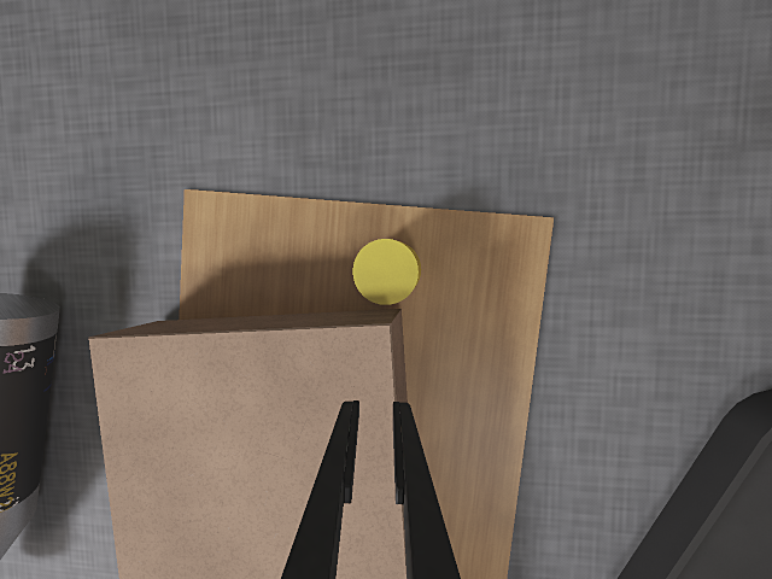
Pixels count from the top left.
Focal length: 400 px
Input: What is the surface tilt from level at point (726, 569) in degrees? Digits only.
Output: 0
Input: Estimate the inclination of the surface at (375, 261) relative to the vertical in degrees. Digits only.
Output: 90
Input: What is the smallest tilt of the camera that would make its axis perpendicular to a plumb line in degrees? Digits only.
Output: 81
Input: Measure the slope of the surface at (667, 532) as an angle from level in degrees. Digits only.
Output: 90
